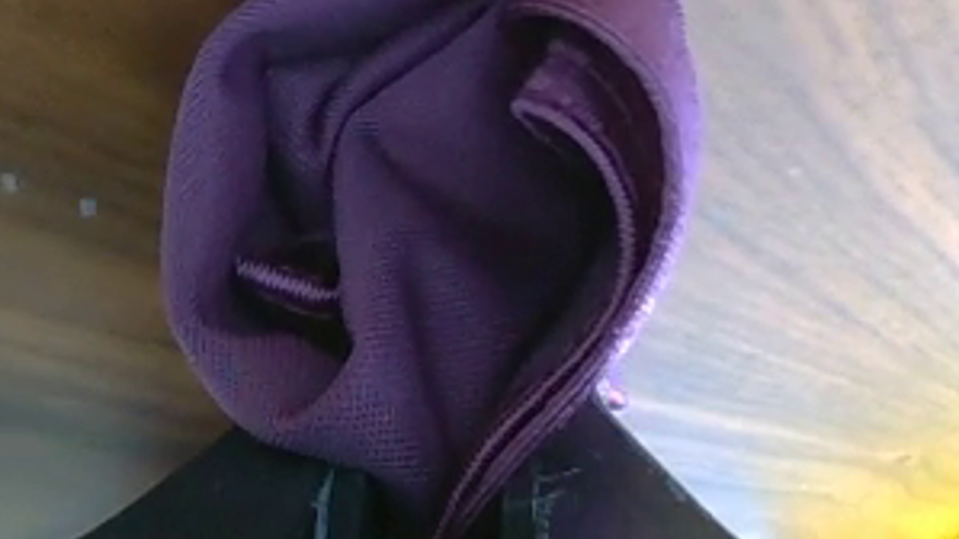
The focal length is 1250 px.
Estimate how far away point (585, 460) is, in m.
0.09
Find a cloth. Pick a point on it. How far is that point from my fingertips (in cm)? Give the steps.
Where the fingertips would meet: pixel (458, 313), depth: about 14.8 cm
Cloth: pixel (437, 129), depth: about 11.4 cm
Ahead = object depth - fingertip depth = 11.4 - 14.8 = -3.4 cm
Right of the fingertips: about 0.0 cm
Down from the fingertips: about -2.2 cm
Total distance = sqrt(ahead^2 + right^2 + down^2) = sqrt((-3.4)^2 + 0.0^2 + (-2.2)^2) = 4.0 cm
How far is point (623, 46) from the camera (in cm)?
10.4
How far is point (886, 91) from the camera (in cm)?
17.5
